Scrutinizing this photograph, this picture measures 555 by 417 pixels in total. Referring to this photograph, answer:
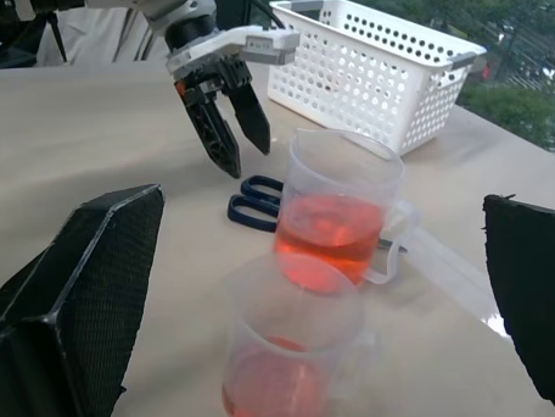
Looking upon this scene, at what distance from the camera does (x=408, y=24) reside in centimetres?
64.5

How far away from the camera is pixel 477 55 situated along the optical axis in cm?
56.5

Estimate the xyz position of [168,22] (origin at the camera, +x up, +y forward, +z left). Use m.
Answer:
(0.151, 0.383, 0.088)

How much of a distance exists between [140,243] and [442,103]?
0.559 metres

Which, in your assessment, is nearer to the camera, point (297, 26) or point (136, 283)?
point (136, 283)

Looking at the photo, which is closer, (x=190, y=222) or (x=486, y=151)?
(x=190, y=222)

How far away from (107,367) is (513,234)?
7.4cm

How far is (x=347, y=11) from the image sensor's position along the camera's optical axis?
68.6 centimetres

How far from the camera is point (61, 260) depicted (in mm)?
67

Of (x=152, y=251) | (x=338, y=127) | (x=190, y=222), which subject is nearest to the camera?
(x=152, y=251)

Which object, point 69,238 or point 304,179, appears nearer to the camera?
point 69,238

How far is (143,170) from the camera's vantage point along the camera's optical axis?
47.2cm

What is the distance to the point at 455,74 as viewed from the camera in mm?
556

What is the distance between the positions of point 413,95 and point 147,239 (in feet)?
1.538

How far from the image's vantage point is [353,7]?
0.681m

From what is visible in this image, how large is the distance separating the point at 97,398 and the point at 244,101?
0.376 meters

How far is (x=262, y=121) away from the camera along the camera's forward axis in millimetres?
443

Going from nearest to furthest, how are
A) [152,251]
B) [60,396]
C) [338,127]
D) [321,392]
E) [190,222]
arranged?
[60,396] < [152,251] < [321,392] < [190,222] < [338,127]

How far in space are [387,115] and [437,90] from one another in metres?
0.063

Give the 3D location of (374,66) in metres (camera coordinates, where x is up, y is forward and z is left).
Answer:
(0.157, 0.525, -0.107)

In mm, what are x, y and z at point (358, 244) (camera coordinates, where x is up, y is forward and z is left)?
(-25, 349, -58)

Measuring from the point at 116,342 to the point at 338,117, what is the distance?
21.54 inches

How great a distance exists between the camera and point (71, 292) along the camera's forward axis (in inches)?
2.47
